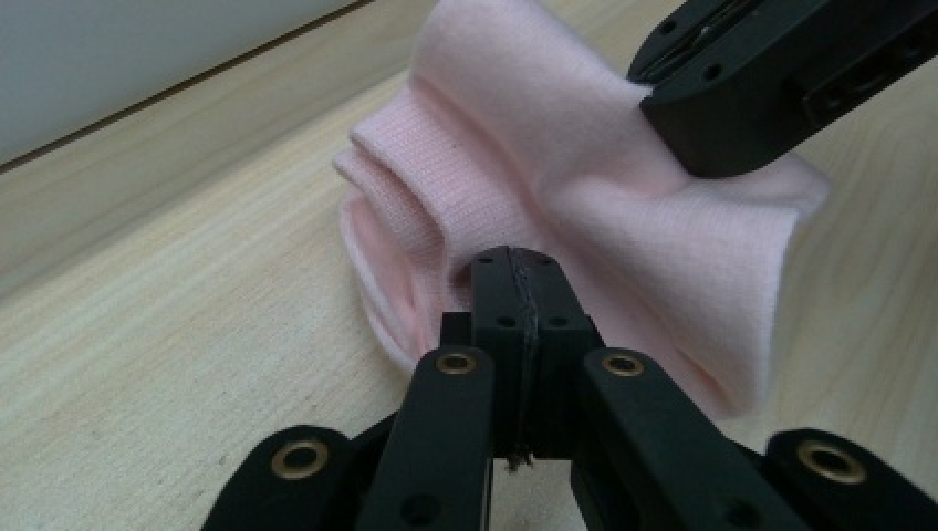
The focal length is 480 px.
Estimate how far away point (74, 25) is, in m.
0.122
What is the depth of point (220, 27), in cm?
15.2
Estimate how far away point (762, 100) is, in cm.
7.0
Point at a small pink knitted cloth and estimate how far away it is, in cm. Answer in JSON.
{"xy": [576, 186], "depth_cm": 8.2}
